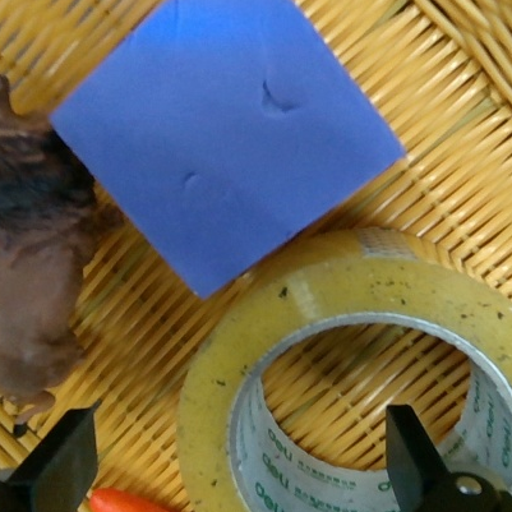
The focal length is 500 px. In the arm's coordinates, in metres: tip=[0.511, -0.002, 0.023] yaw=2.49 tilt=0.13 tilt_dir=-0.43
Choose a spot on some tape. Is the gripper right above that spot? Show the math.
Tape: pixel (253, 484)
Going straight down, the gripper lands at: (242, 414)
Gap right in the picture ≈ 0.007 m
Gap up in the picture ≈ -0.012 m
Picture right, in the arm's axes = (cos(yaw), sin(yaw)) = (cos(2.49), sin(2.49)) = (-0.795, 0.606)
Picture up, in the arm's axes = (-sin(yaw), cos(yaw)) = (-0.606, -0.795)
Move = gap right · picture right + gap up · picture up = 0.007 · (-0.795, 0.606) + (-0.012) · (-0.606, -0.795) = (0.002, 0.014) m
Goal = tip + move = (0.511, -0.002) + (0.002, 0.014) = (0.513, 0.012) m
Distance to move = √(0.002² + 0.014²) = 0.014 m
Lined up (within 0.02 m)? 0.014 < 0.02, so yes
